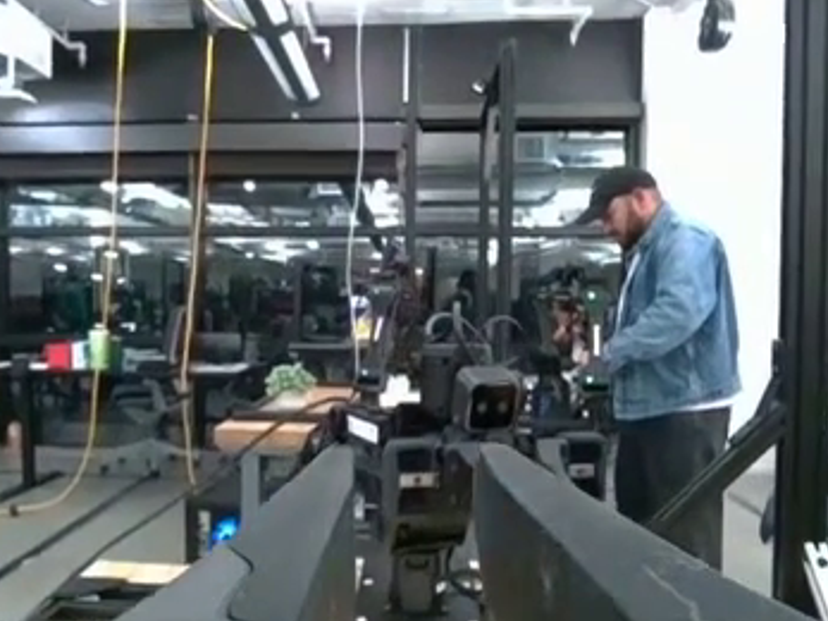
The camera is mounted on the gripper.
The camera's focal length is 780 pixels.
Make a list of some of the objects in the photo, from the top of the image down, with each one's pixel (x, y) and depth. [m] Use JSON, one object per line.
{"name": "green potted plant", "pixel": [287, 385], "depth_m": 2.585}
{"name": "gray office chair", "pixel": [149, 397], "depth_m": 5.003}

